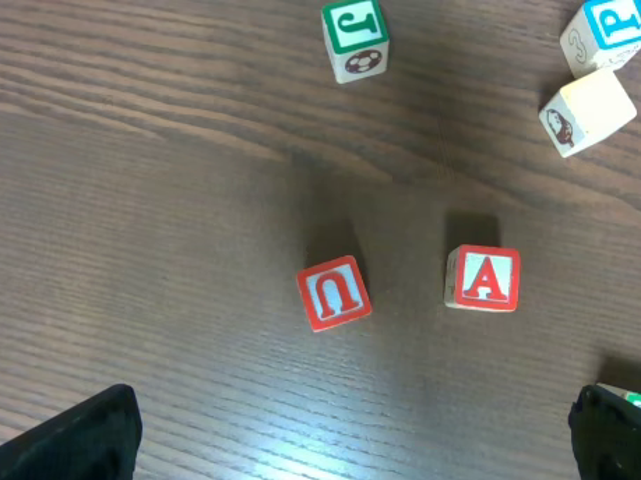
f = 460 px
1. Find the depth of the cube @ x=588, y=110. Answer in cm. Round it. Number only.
23
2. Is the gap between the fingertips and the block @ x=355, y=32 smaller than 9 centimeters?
no
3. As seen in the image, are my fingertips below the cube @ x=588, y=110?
yes
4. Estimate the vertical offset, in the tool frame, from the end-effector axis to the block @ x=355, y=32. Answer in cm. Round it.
7 up
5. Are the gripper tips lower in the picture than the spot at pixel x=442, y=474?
no
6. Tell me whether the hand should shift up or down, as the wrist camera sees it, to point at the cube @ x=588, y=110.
up
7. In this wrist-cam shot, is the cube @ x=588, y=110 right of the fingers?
yes
